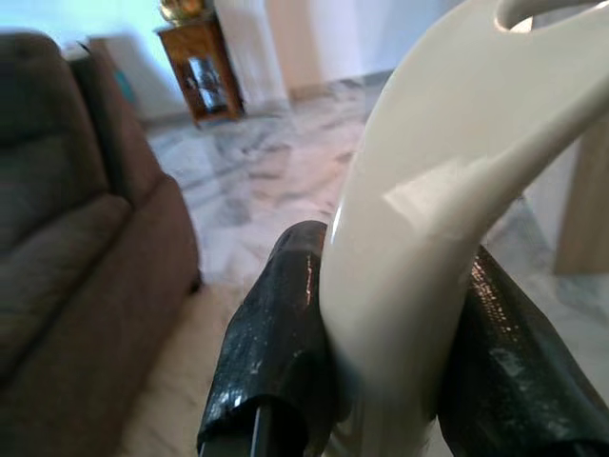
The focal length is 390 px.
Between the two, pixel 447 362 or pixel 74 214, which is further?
pixel 74 214

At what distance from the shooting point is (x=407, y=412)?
0.064 meters

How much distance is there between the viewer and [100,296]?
2.957 feet

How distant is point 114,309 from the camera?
3.051ft

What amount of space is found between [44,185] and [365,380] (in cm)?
106.6

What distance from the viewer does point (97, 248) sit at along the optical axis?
907mm

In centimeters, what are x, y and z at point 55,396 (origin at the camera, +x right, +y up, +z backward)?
(-55.0, -38.5, -85.1)

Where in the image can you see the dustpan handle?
[409, 276]

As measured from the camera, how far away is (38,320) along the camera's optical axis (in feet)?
2.751

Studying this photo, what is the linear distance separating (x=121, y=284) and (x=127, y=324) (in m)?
0.106

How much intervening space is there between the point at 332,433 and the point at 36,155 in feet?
3.475

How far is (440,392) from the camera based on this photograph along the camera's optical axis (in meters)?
0.063

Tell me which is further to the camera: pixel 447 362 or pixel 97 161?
pixel 97 161

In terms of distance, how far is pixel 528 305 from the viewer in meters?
0.061

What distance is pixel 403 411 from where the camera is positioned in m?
0.064

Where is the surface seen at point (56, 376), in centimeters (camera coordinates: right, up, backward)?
(-54.8, -34.1, -85.2)

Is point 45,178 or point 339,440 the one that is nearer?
point 339,440

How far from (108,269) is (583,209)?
3.956 feet
